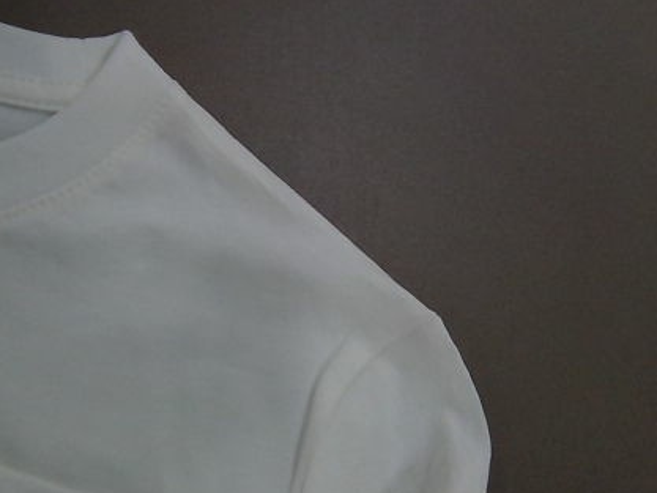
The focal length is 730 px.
**Question:** So is the point at <430, 359> further from the camera than 10 cm, would you say? (Y/N)
**Answer:** Y

**Question:** Determine whether the point at <336, 189> is located at a distance greater than 50 cm from the camera. (Y/N)
**Answer:** N

**Question:** From this vantage point, how far off is the point at <541, 96>, in cm? Roughly is fine.
**Answer:** approx. 32 cm

**Question:** The point at <380, 77> is how far from the camera, in cm? Roughly is fine.
**Answer:** approx. 28 cm

